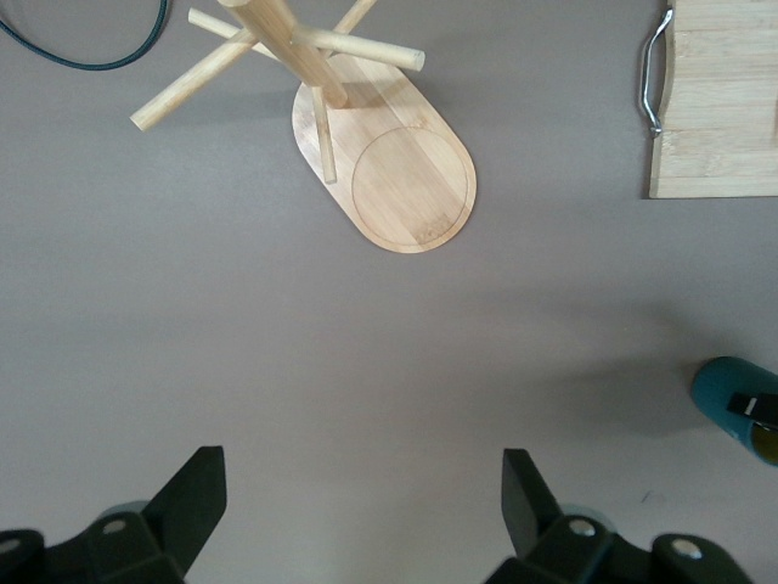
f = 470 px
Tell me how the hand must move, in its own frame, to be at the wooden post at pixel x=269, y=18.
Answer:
Left by 5.1 cm, up by 19.4 cm and forward by 8.5 cm.
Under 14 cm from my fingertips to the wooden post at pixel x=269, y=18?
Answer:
No.
